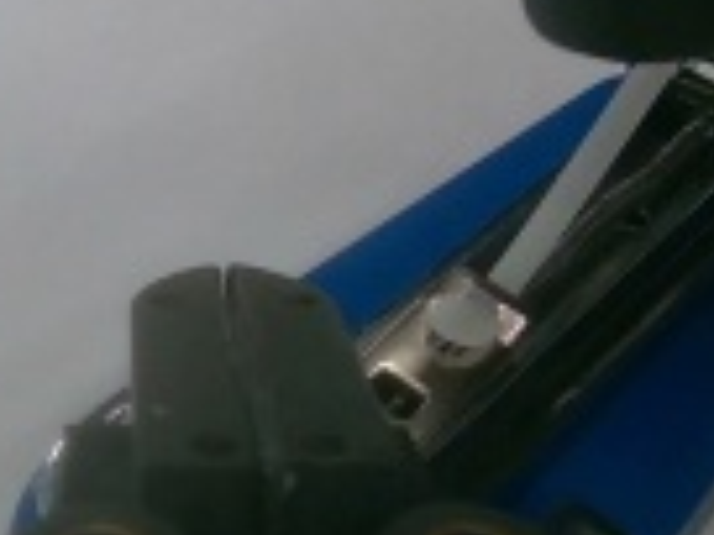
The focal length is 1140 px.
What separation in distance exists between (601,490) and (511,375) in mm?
22

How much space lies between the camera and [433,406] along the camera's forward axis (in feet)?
0.38

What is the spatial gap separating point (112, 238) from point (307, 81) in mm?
51

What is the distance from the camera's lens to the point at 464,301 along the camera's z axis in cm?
12.4

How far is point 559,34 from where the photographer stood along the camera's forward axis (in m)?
0.10

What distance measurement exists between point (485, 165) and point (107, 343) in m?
0.06

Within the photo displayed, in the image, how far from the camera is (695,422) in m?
0.15

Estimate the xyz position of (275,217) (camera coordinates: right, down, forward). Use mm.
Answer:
(-13, -8, 179)

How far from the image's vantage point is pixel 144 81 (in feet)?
0.65

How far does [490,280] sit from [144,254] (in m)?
0.06

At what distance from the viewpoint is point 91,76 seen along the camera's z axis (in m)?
0.20

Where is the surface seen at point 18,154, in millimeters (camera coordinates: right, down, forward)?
(-55, -19, 179)

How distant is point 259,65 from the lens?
0.20 meters

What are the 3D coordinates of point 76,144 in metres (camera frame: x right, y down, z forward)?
(-0.046, -0.020, 0.184)

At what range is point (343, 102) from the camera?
0.20 m

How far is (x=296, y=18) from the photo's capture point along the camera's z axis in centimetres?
21.6

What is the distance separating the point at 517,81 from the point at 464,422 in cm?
10.7
